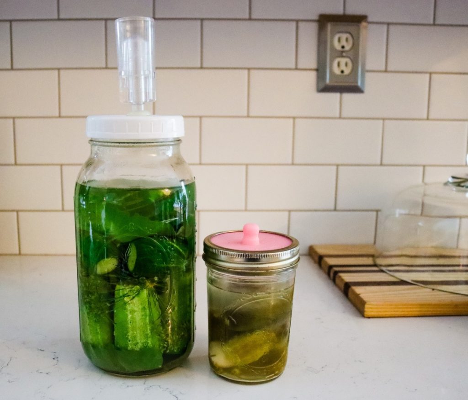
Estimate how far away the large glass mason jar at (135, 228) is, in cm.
55.8
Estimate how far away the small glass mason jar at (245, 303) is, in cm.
55.4
